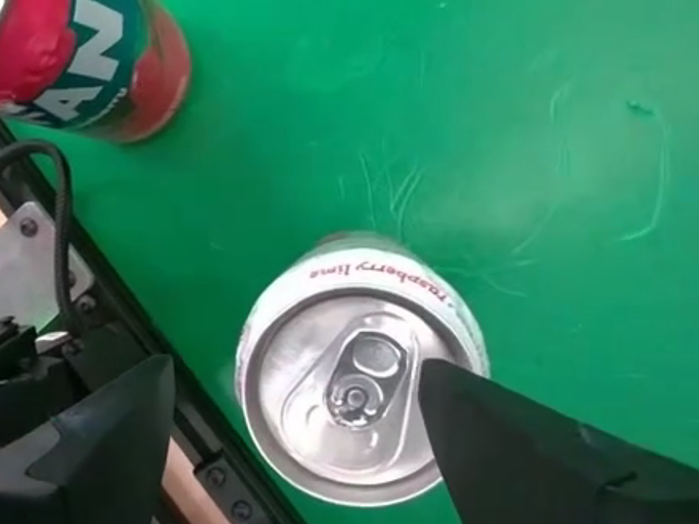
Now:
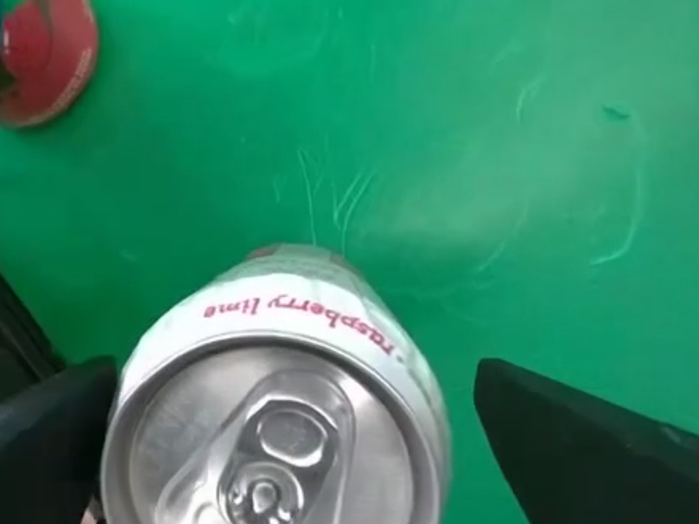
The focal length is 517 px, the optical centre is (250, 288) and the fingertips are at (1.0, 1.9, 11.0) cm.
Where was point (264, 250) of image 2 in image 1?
[334, 236]
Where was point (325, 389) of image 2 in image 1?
[398, 324]
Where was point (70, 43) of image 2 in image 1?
[173, 74]
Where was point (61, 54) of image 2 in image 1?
[167, 84]
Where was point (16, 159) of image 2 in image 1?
[124, 168]
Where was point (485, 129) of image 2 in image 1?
[521, 129]
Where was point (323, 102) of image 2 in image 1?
[379, 112]
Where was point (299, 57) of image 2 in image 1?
[358, 75]
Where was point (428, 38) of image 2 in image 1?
[470, 54]
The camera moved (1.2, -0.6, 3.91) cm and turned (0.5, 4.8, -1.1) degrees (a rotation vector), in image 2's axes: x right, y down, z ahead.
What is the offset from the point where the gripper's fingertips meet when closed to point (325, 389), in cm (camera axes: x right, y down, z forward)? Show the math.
Same point in image 1: (398, 324)
Lens distortion: small
Corrected for the turn = (398, 324) rotated by (-0.5, -4.8, 1.1) degrees = (351, 330)
Parallax in y = 330 - 389 = -59 px
Pixels from centre = 330 - 288 = 42 px
Depth = (focal length * move down - pixels from centre * move ahead) / parallax = (517 * (-0.6) - 42 * 3.91) / (-59) = (-310.2 - 164.22) / (-59) = -474.42 / (-59) = 8.0 cm
Right of the camera = (x - centre x) * depth / focal length = (325 - 250) * 8.0 / 517 = 1.2 cm
Down from the camera = (y - centre y) * depth / focal length = (389 - 288) * 8.0 / 517 = 1.6 cm
Offset = (right, down, depth) - fingertips = (1.2, 1.6, 8.0) - (1.0, 1.9, 11.0) = (0.2, -0.3, -3.0) cm
If I closed now, would that point be between the fingertips? maybe
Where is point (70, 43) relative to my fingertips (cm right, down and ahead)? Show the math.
Same point in image 1: (173, 74)
Lens distortion: small
Corrected for the turn = (173, 74) rotated by (-0.5, -4.8, 1.1) degrees = (133, 74)
Parallax in x = 133 - 70 = 63 px
Pixels from centre = 133 - 250 = -117 px
Depth = (focal length * move right - pixels from centre * move ahead) / parallax = (517 * 1.2 - (-117) * 3.91) / 63 = (620.4 - (-457.47)) / 63 = 1077.87 / 63 = 17.1 cm
Right of the camera = (x - centre x) * depth / focal length = (70 - 250) * 17.1 / 517 = -6.0 cm
Down from the camera = (y - centre y) * depth / focal length = (43 - 288) * 17.1 / 517 = -8.1 cm
Offset = (right, down, depth) - fingertips = (-6.0, -8.1, 17.1) - (1.0, 1.9, 11.0) = (-7.0, -10.0, 6.1) cm
If I closed now, would that point be between the fingertips? no
